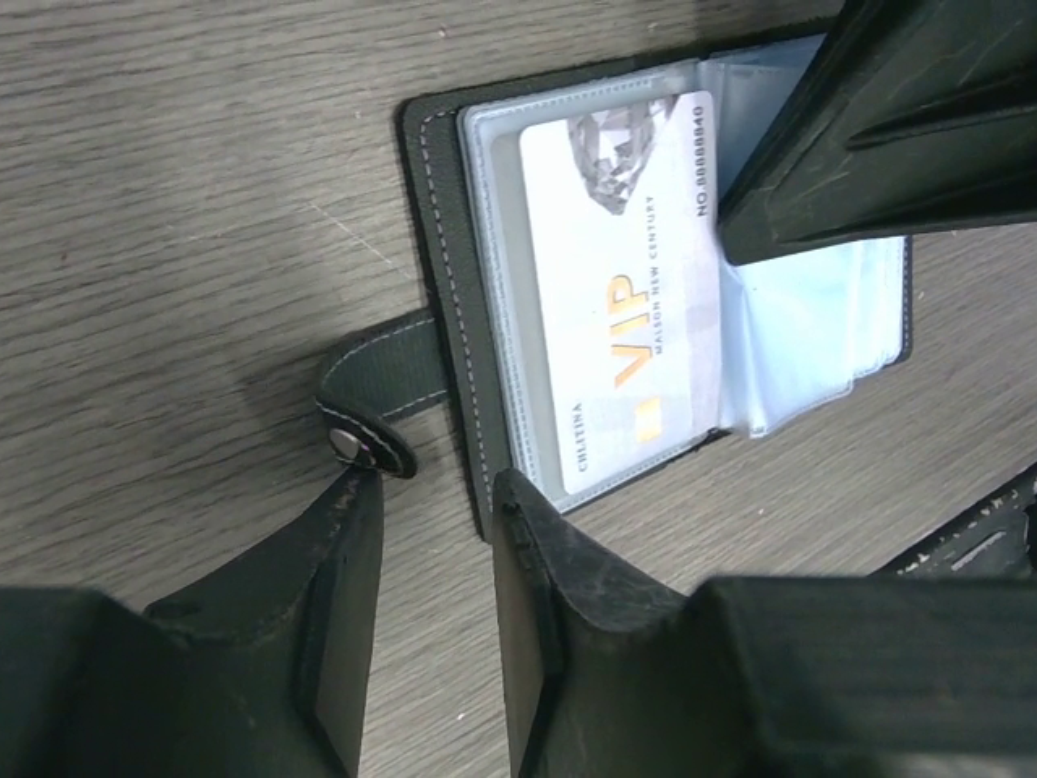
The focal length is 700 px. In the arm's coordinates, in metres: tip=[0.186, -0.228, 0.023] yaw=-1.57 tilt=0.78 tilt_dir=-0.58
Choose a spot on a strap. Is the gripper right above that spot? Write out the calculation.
Strap: at (381, 381)
Going straight down, the gripper lands at: (418, 466)
Offset right in the image: about -0.008 m
Offset up in the image: about 0.020 m
Image right, in the arm's axes = (cos(yaw), sin(yaw)) = (cos(-1.57), sin(-1.57)) = (0.001, -1.000)
Image up, in the arm's axes = (-sin(yaw), cos(yaw)) = (1.000, 0.001)
Move = offset right * image right + offset up * image up = -0.008 * (0.001, -1.000) + 0.020 * (1.000, 0.001) = (0.020, 0.008) m
New position = tip + move = (0.186, -0.228) + (0.020, 0.008) = (0.206, -0.220) m
Length of the move = sqrt(0.020^2 + 0.008^2) = 0.022 m
Lined up (within 0.02 m)? 0.022 >= 0.02, so no
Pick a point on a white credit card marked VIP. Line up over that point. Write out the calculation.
White credit card marked VIP: at (619, 162)
Going straight down, the gripper lands at: (418, 466)
Offset right in the image: about 0.045 m
Offset up in the image: about 0.066 m
Image right, in the arm's axes = (cos(yaw), sin(yaw)) = (cos(-1.57), sin(-1.57)) = (0.001, -1.000)
Image up, in the arm's axes = (-sin(yaw), cos(yaw)) = (1.000, 0.001)
Move = offset right * image right + offset up * image up = 0.045 * (0.001, -1.000) + 0.066 * (1.000, 0.001) = (0.066, -0.045) m
New position = tip + move = (0.186, -0.228) + (0.066, -0.045) = (0.252, -0.273) m
Length of the move = sqrt(0.066^2 + (-0.045)^2) = 0.080 m
Lined up before moving (within 0.02 m)? 0.080 >= 0.02, so no
